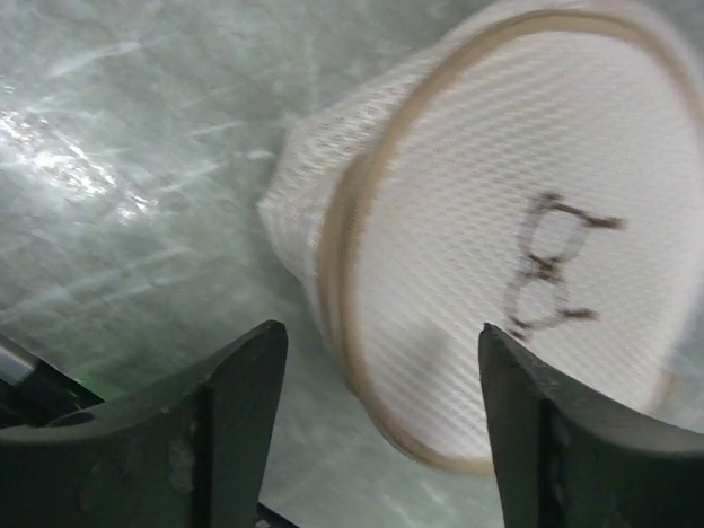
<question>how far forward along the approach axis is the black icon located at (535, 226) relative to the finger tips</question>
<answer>about 39 mm</answer>
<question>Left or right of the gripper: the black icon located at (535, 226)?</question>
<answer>right</answer>
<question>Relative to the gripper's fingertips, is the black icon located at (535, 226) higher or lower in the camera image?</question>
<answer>higher</answer>
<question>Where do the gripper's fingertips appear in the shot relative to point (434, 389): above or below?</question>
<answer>above</answer>
